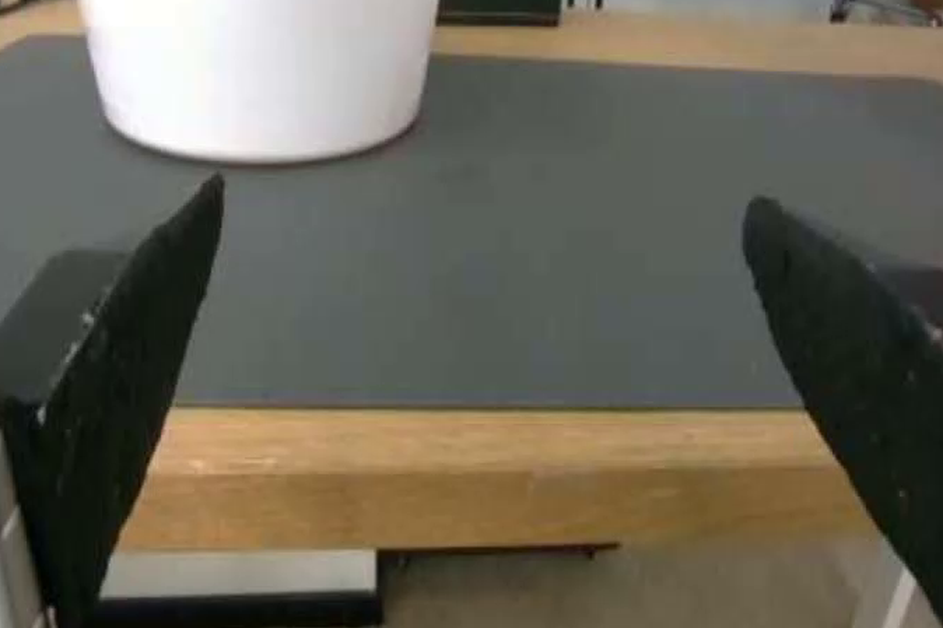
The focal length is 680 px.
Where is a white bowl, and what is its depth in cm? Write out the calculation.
Pixel: (263, 39)
Opposite edges: (88, 31), (431, 33)
Apparent size = √((431 - 88)² + (33 - 31)²) = 343 px
True size ≈ 18.4 cm
Distance from the camera = focal length × true size / apparent size = 680 × 18.4 / 343 = 36.5 cm
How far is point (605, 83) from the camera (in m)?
0.541
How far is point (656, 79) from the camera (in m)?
0.556
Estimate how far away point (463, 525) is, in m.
0.208
